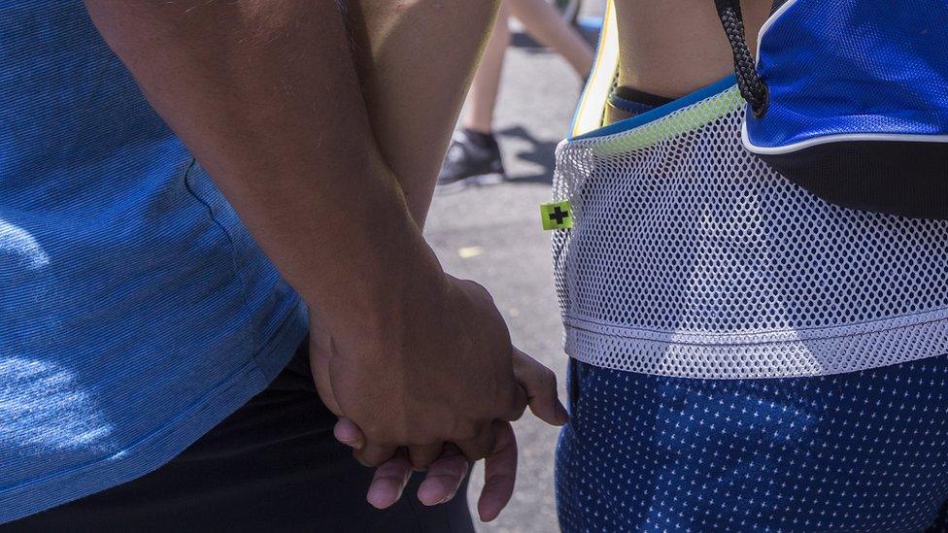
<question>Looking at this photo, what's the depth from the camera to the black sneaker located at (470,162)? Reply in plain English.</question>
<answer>The black sneaker located at (470,162) lies at roughly 3628 mm from the camera.</answer>
